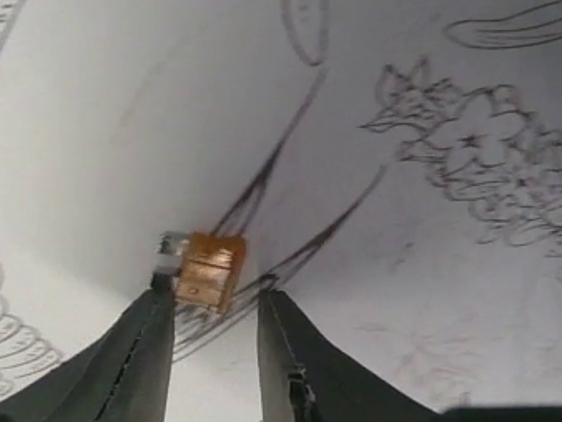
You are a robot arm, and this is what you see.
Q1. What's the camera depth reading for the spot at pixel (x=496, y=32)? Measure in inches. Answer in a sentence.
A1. In this image, the depth of the spot at pixel (x=496, y=32) is roughly 5.1 in.

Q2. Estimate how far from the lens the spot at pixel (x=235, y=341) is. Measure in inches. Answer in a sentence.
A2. From the lens, the spot at pixel (x=235, y=341) is about 6.3 in away.

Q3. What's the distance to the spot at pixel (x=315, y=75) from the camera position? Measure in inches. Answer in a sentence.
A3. The spot at pixel (x=315, y=75) has a depth from the camera of 5.0 in.

